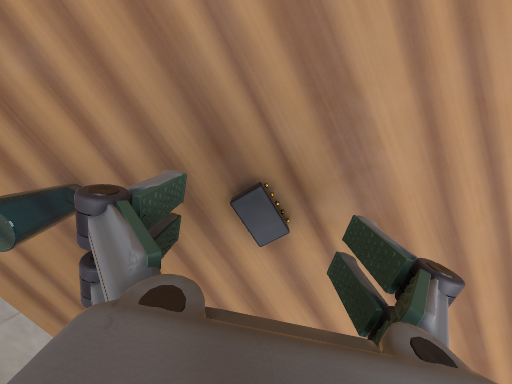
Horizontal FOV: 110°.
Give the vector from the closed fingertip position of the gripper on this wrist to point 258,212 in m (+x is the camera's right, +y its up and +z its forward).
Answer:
(-0.003, 0.007, 0.028)

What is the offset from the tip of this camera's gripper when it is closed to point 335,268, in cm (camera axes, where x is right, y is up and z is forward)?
(5.1, -2.9, 0.0)

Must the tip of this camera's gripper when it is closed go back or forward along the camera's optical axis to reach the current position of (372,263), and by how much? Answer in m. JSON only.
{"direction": "back", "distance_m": 0.030}

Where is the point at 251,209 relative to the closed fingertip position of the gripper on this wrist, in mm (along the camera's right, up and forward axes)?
(-9, 10, 27)

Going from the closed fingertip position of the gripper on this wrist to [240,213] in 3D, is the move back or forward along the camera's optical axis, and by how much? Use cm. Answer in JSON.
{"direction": "forward", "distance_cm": 2.8}

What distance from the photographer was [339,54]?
0.132 meters

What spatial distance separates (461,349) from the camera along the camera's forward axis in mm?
224

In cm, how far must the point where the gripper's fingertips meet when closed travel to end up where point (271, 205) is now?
3.0

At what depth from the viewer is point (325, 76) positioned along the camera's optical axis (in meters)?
0.136

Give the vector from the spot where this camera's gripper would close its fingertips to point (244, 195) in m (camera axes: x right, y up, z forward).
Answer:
(-0.014, 0.022, 0.024)

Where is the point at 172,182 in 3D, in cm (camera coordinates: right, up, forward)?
(-4.5, 0.5, 9.8)

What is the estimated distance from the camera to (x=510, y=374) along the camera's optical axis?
0.237 m

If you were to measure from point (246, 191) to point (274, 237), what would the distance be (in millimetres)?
49

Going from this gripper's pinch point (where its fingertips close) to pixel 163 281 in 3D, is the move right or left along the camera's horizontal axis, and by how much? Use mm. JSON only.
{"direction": "left", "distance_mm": 24}

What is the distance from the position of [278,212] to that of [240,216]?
0.108 ft

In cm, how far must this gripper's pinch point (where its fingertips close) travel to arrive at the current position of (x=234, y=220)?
5.5

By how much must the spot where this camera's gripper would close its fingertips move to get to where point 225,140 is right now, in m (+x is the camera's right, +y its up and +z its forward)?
(-0.030, 0.068, 0.025)

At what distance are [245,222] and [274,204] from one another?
3.0 cm

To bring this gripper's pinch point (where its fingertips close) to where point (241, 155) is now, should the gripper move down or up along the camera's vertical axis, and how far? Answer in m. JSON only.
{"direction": "up", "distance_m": 0.056}

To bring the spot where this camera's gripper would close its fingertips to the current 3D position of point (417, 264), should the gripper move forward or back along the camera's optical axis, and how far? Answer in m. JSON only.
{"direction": "back", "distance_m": 0.049}
